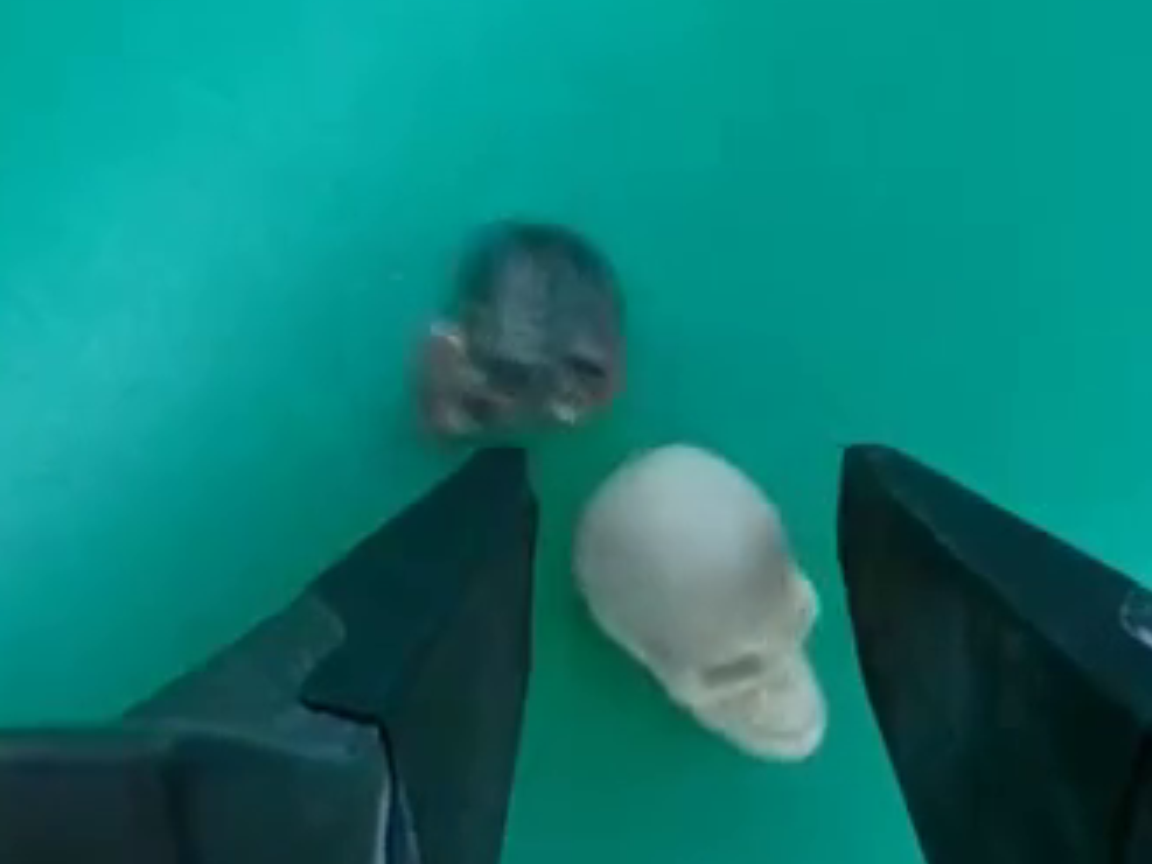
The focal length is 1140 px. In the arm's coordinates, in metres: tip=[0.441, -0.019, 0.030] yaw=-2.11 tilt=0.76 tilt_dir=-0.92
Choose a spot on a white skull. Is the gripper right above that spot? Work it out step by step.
White skull: pixel (702, 599)
Spot straight below the gripper: (686, 503)
Error right in the picture ≈ 0.001 m
Error up in the picture ≈ -0.009 m
Picture right, in the arm's axes = (cos(yaw), sin(yaw)) = (cos(-2.11), sin(-2.11)) = (-0.513, -0.858)
Picture up, in the arm's axes = (-sin(yaw), cos(yaw)) = (0.858, -0.513)
Move = error right * picture right + error up * picture up = 0.001 * (-0.513, -0.858) + (-0.009) * (0.858, -0.513) = (-0.008, 0.004) m
Target = tip + move = (0.441, -0.019) + (-0.008, 0.004) = (0.433, -0.015) m
Length of the move = sqrt((-0.008)^2 + 0.004^2) = 0.009 m
Lined up (within 0.02 m)? 0.009 < 0.02, so yes
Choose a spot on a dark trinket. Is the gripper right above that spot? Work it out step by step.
Dark trinket: pixel (526, 330)
Spot straight below the gripper: (686, 503)
Error right in the picture ≈ -0.015 m
Error up in the picture ≈ 0.017 m
Picture right, in the arm's axes = (cos(yaw), sin(yaw)) = (cos(-2.11), sin(-2.11)) = (-0.513, -0.858)
Picture up, in the arm's axes = (-sin(yaw), cos(yaw)) = (0.858, -0.513)
Move = error right * picture right + error up * picture up = -0.015 * (-0.513, -0.858) + 0.017 * (0.858, -0.513) = (0.022, 0.004) m
Target = tip + move = (0.441, -0.019) + (0.022, 0.004) = (0.463, -0.015) m
Length of the move = sqrt(0.022^2 + 0.004^2) = 0.022 m
Lined up (within 0.02 m)? 0.022 >= 0.02, so no
